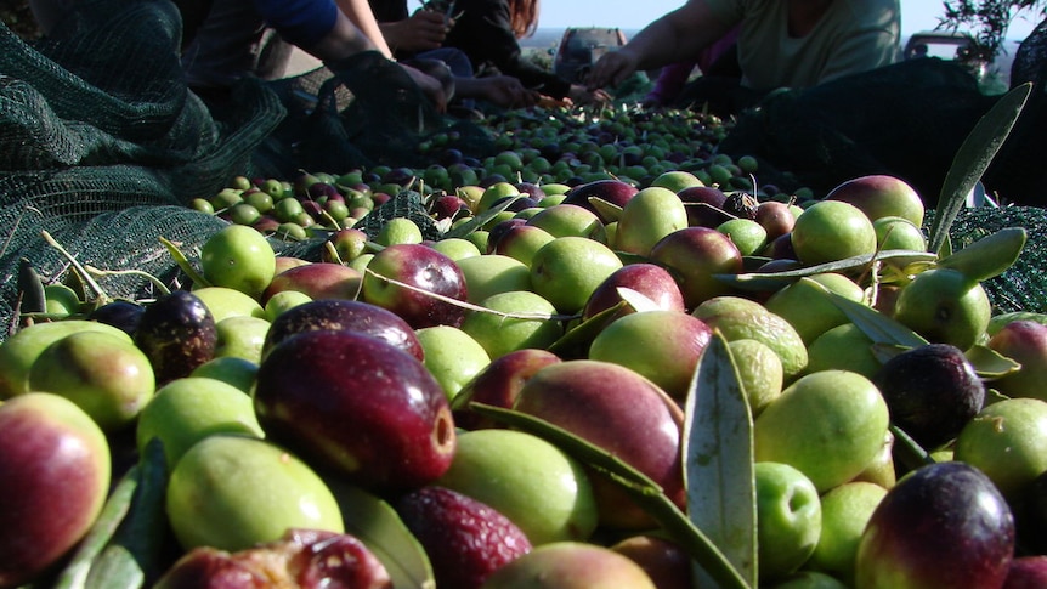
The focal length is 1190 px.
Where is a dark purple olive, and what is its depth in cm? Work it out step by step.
Position in the image: (345, 322)
Endpoints: (273, 320), (413, 329)
Apparent span = √((413 − 273)² + (329 − 320)²) = 140 px
Real span ≈ 2.0 cm
Depth = focal length × real span ÷ apparent span = 1190 × 2.0 ÷ 140 = 17.0 cm
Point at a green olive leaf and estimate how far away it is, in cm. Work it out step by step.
Position in the image: (820, 268)
Endpoints: (720, 281), (934, 254)
Apparent span = √((934 − 720)² + (281 − 254)²) = 216 px
Real span ≈ 3.8 cm
Depth = focal length × real span ÷ apparent span = 1190 × 3.8 ÷ 216 = 20.9 cm
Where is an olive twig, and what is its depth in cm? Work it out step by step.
Position in the image: (78, 270)
Endpoints: (43, 230), (107, 301)
Apparent span = √((107 − 43)² + (301 − 230)²) = 96 px
Real span ≈ 1.7 cm
Depth = focal length × real span ÷ apparent span = 1190 × 1.7 ÷ 96 = 21.1 cm
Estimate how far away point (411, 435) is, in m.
0.143
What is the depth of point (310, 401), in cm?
14.2
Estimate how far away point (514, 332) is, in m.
0.203
